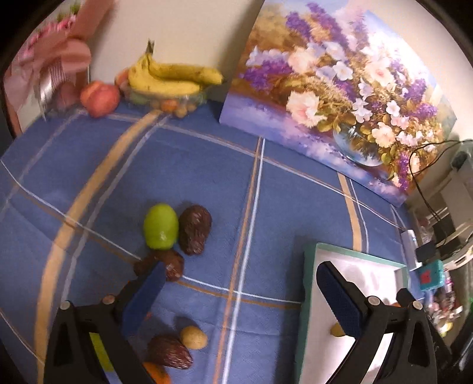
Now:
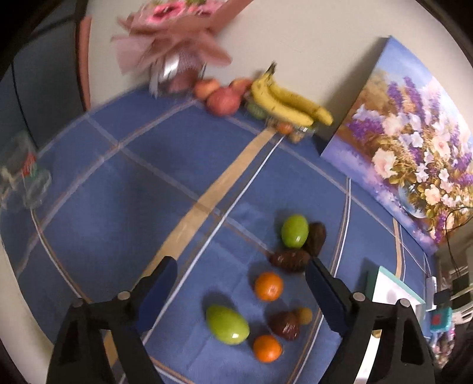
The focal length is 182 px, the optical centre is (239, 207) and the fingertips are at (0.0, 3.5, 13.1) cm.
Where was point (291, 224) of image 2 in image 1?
[152, 219]
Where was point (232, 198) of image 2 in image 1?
[94, 204]
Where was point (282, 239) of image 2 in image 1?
[146, 240]
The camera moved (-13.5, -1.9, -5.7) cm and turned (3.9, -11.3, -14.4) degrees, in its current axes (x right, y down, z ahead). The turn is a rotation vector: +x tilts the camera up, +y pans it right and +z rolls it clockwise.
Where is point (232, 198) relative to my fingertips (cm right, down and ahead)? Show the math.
Match in image 1: (94, 204)
Lens distortion: too large to triangulate
Depth by eye ≈ 27.6 cm
Right of the camera = (x - centre x) · depth / focal length = (232 - 239) · 27.6 / 182 = -1.1 cm
Down from the camera = (y - centre y) · depth / focal length = (198 - 207) · 27.6 / 182 = -1.4 cm
From the fingertips = (right, down, depth) - fingertips = (-1.1, -1.4, 27.6) - (0.0, 3.5, 13.1) = (-1.1, -4.9, 14.5) cm
Between the fingers? no
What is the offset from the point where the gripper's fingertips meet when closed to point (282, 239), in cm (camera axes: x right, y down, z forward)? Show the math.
Match in image 1: (146, 240)
Lens distortion: too large to triangulate
Depth by eye ≈ 25.2 cm
Right of the camera ≈ 6.2 cm
Down from the camera ≈ 4.5 cm
From the fingertips = (right, down, depth) - fingertips = (6.2, 4.5, 25.2) - (0.0, 3.5, 13.1) = (6.2, 1.0, 12.1) cm
Between the fingers? no
